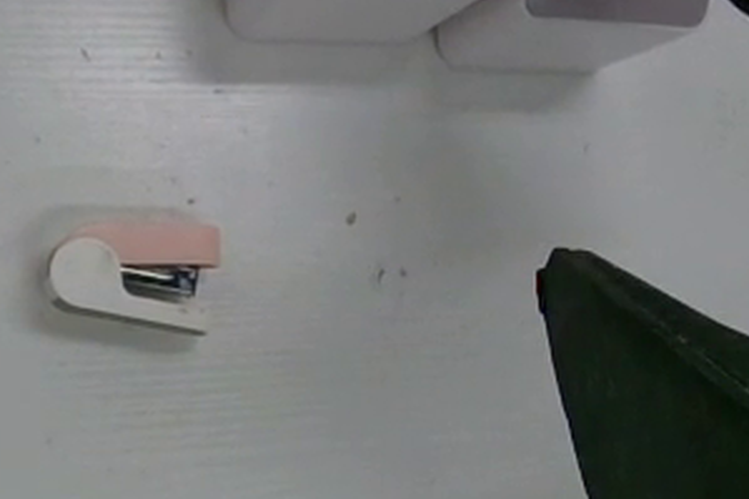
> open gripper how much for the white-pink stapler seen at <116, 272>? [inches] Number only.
1.4
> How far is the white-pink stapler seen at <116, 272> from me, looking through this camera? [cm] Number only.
35.9
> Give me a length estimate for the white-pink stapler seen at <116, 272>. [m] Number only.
0.055
